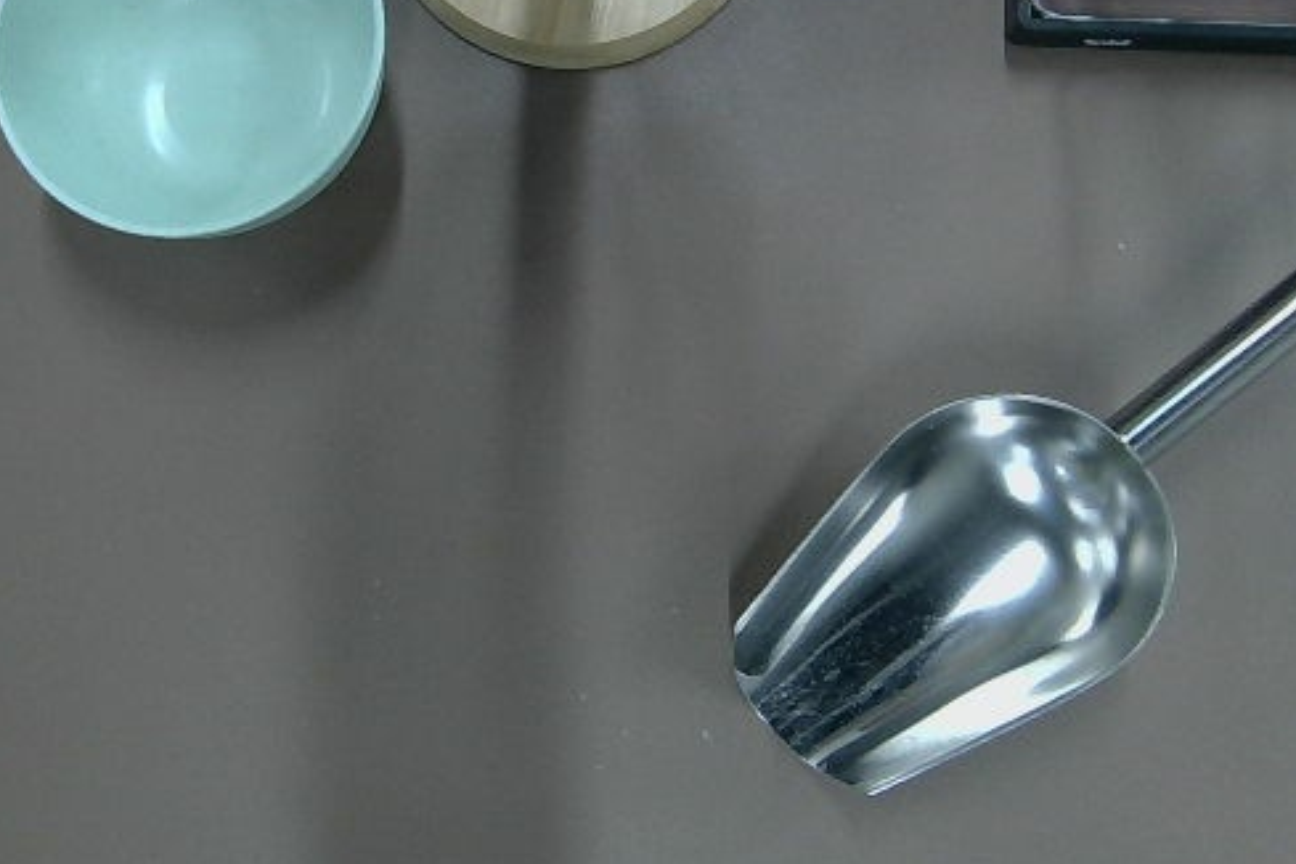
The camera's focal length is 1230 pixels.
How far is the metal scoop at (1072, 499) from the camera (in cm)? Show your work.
Real size ≈ 8.4 cm
Opposite edges: (1021, 396), (1144, 643)
Size in the image = √((1144 − 1021)² + (643 − 396)²) = 276 px
Depth = focal length × real size ÷ size in the image = 1230 × 8.4 ÷ 276 = 37.4 cm
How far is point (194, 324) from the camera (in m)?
0.453
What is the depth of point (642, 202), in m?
0.449
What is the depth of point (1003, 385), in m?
0.432
